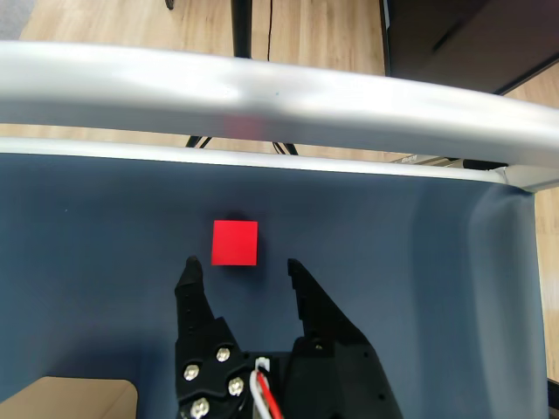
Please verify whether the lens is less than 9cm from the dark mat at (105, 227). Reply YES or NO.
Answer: NO
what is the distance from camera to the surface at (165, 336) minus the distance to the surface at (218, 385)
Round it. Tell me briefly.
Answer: By about 10cm.
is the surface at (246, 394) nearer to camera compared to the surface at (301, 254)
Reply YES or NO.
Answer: YES
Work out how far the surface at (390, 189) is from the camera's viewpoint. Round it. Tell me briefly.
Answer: It's roughly 20cm from the lens.
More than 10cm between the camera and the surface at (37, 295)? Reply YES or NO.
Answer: YES
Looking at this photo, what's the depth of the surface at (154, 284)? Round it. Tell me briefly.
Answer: Looks like 17cm.
